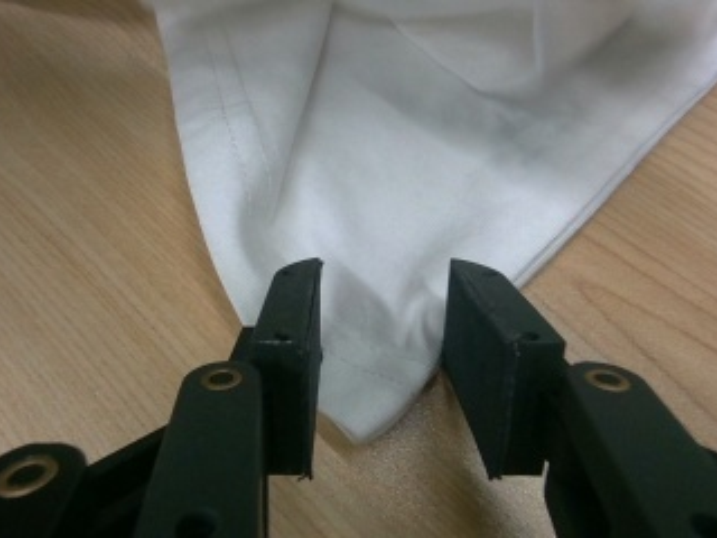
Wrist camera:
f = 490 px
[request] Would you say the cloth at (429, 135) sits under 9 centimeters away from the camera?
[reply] No
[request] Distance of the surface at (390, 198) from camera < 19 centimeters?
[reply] Yes
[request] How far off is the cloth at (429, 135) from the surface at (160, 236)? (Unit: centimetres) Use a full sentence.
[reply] Measured point to point, the surface at (160, 236) and the cloth at (429, 135) are 7.9 centimeters apart.
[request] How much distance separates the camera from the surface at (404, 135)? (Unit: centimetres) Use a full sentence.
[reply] The surface at (404, 135) has a depth from the camera of 13.9 centimeters.
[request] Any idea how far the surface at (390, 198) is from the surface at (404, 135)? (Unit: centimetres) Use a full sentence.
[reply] The surface at (404, 135) lies at a distance from the surface at (390, 198) of about 2.3 centimeters.
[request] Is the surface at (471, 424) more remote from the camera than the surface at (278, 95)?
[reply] No
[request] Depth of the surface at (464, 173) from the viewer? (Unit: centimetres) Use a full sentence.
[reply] Looking through the camera, the surface at (464, 173) is about 13.3 centimeters away.
